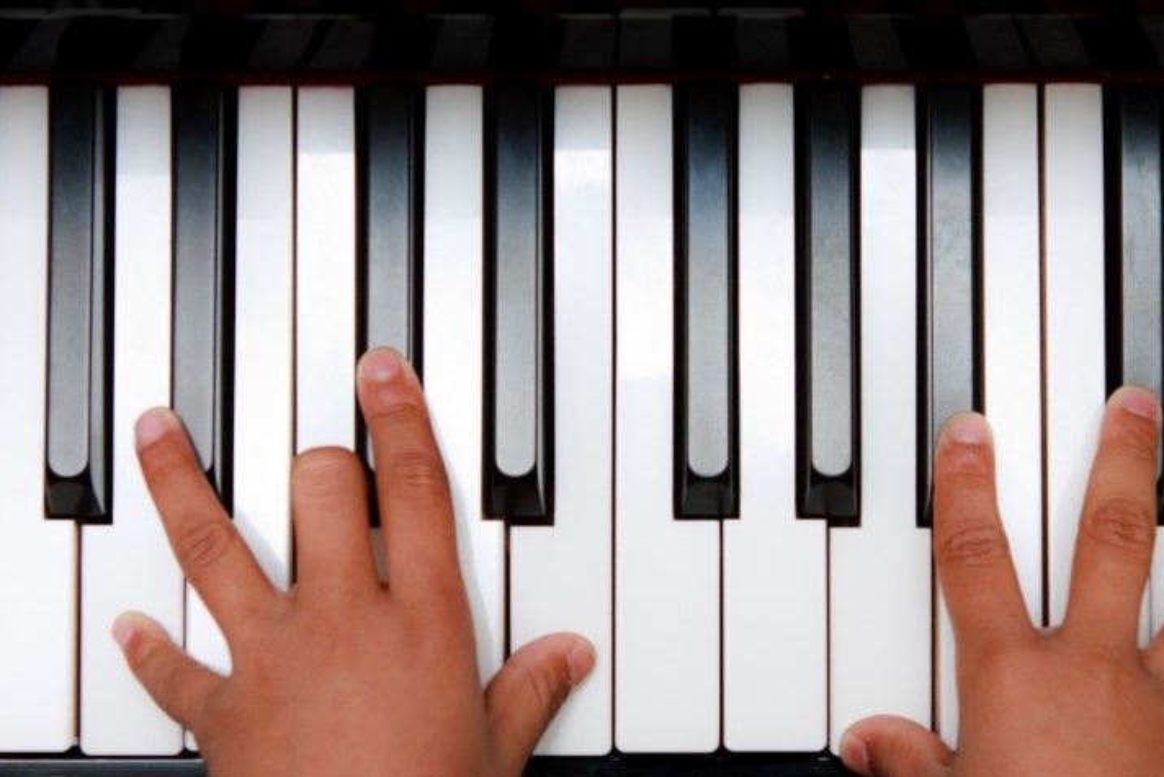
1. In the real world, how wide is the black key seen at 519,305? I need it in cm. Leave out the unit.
1.4
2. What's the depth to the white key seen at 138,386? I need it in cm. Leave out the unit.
35.0
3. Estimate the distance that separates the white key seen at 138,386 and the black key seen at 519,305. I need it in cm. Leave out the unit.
8.6
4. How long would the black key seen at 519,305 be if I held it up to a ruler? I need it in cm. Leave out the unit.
9.5
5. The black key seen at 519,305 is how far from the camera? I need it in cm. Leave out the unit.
34.5
